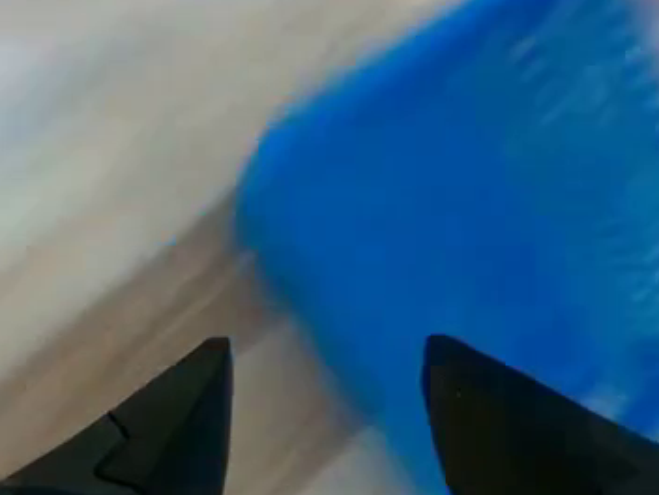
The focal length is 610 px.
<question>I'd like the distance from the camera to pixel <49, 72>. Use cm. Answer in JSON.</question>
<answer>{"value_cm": 13.7}</answer>
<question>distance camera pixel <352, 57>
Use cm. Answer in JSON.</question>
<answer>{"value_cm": 17.7}</answer>
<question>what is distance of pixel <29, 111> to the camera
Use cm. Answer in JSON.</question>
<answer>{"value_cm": 13.5}</answer>
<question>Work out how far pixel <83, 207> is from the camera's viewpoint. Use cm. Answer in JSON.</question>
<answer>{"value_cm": 14.1}</answer>
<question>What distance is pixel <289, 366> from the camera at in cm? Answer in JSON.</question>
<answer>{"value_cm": 16.7}</answer>
